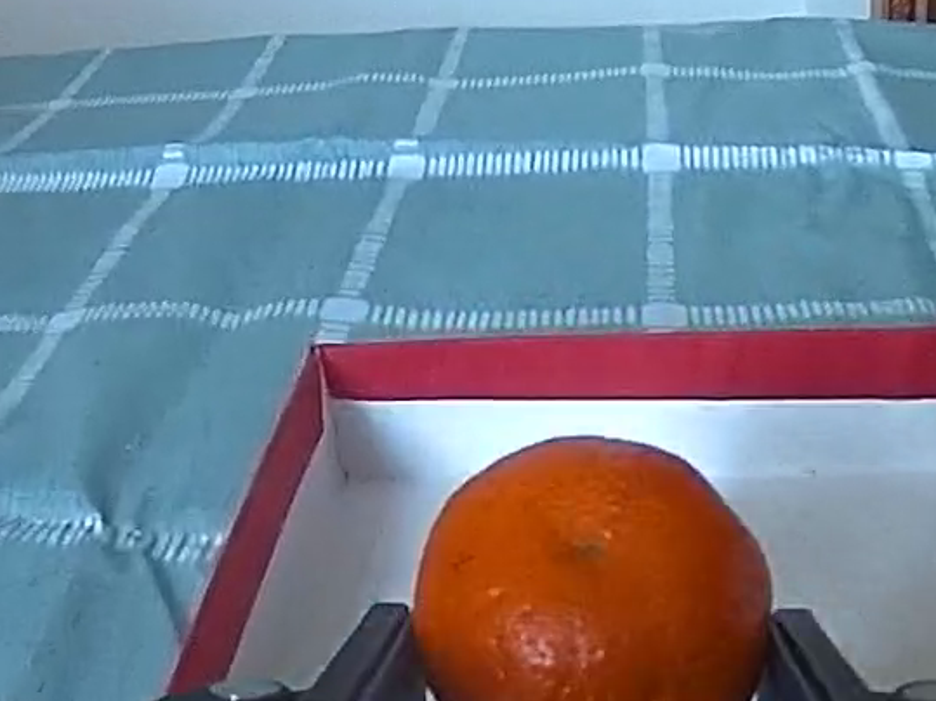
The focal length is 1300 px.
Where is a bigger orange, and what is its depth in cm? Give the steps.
Location: (589, 611)
Edge pixels: (416, 589), (762, 634)
Size in the image = √((762 - 416)² + (634 - 589)²) = 349 px
Real size ≈ 3.8 cm
Depth = focal length × real size / size in the image = 1300 × 3.8 / 349 = 14.2 cm
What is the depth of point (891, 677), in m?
0.232
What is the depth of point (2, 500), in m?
0.287
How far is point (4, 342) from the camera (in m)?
0.358
